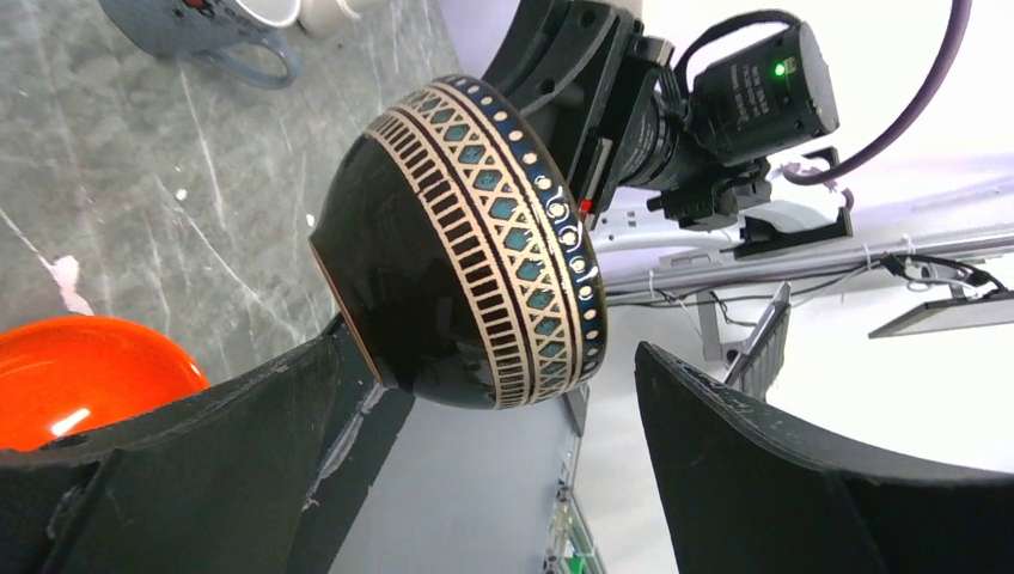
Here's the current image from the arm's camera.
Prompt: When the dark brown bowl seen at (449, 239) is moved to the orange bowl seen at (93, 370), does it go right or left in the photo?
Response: left

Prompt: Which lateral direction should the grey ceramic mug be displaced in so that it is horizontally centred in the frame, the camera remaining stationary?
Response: right

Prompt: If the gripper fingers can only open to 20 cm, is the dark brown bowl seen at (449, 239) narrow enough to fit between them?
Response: Yes

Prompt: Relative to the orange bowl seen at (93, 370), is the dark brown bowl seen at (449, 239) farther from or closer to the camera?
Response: closer

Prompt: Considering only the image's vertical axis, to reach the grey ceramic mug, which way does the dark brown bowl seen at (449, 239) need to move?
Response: up

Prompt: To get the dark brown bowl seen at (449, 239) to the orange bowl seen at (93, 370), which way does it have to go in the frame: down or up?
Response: down

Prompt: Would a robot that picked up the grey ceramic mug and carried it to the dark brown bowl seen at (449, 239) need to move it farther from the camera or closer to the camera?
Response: closer

